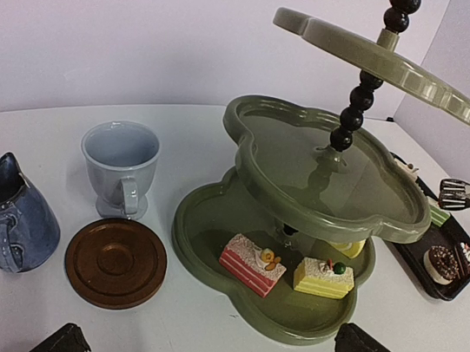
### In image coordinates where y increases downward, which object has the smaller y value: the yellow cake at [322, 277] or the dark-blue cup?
The dark-blue cup.

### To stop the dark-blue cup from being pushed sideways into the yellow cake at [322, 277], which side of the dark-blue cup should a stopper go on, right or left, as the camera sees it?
Right.

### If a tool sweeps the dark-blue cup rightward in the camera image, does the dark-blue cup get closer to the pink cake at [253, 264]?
Yes.

